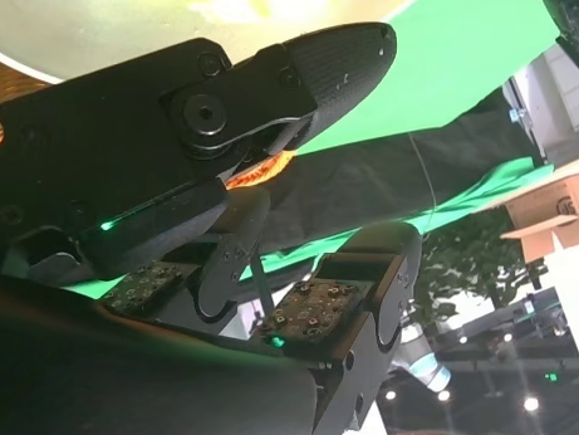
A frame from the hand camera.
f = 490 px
> Is pixel (364, 282) farther from the camera than pixel (163, 97), or is it the other way around?
pixel (364, 282)
> Who's closer to the camera, pixel (199, 391) or pixel (200, 152)?
pixel (199, 391)
> Between pixel (50, 187) and pixel (551, 126), which is at greater depth?
pixel (551, 126)
> Say whether pixel (569, 296) is located less than 100 centimeters from the camera that shot this. (Y/N)
N.
